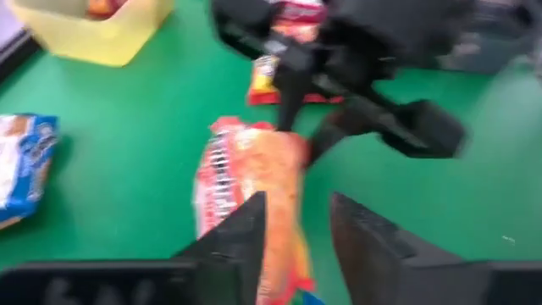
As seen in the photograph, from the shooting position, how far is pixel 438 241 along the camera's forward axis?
0.838 feet

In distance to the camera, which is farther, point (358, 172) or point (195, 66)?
point (195, 66)

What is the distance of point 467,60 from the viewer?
1.280ft

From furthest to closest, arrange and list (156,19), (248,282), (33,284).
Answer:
(156,19) → (248,282) → (33,284)

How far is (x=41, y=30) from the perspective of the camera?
0.32 metres

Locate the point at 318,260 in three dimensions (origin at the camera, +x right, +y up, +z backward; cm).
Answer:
(3.9, -9.2, -23.9)

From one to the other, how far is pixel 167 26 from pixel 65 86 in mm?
168

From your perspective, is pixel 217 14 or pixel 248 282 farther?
pixel 217 14

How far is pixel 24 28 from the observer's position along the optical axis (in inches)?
14.28

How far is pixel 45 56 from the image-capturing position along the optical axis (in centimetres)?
36.0

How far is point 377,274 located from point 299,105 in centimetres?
12.7

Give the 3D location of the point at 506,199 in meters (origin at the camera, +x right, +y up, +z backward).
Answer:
(0.246, -0.047, -0.287)

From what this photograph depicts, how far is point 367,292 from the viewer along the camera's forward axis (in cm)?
7.2

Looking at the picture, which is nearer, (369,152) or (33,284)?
(33,284)

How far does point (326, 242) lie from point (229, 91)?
216 millimetres

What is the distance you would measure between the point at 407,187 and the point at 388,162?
3.4 centimetres

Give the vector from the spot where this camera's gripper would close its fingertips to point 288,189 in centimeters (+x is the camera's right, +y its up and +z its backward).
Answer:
(-0.2, 0.1, -3.8)

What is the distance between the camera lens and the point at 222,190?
0.478ft

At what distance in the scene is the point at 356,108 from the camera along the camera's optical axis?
0.566 ft

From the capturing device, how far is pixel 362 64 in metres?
0.17

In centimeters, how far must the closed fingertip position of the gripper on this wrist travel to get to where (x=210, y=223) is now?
6.2

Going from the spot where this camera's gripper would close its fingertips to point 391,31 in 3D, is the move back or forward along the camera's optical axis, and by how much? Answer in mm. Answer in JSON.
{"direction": "forward", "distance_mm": 21}

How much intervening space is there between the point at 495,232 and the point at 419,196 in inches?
2.98

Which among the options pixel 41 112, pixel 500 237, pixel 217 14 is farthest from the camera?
pixel 41 112

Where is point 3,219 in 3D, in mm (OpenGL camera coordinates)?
(-203, -49, -205)

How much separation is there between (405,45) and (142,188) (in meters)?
0.25

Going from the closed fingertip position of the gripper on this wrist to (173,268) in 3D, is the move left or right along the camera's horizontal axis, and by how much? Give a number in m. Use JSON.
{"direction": "left", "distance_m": 0.023}
